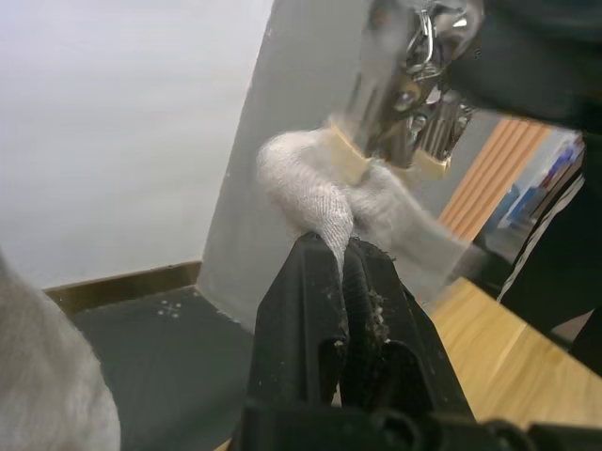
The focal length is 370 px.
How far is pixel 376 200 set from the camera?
10.1 cm

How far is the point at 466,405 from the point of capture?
60 mm

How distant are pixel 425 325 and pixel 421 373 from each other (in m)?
0.01

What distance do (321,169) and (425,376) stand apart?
5.8 cm

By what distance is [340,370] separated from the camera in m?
0.07

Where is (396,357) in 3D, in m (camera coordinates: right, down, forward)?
(0.016, 0.023, 0.062)

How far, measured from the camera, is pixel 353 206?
100mm

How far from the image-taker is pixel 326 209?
3.43 inches

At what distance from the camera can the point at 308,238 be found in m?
0.08

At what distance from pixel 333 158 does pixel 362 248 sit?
3.0 centimetres

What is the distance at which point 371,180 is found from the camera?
100mm

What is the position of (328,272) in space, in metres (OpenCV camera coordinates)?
(0.005, 0.010, 0.071)

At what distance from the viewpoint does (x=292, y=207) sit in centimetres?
9.4

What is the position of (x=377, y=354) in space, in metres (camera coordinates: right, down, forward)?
(0.013, 0.023, 0.063)

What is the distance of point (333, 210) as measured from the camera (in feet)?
0.28

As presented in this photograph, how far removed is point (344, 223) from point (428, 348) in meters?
0.03

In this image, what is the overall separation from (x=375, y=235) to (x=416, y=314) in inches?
1.48
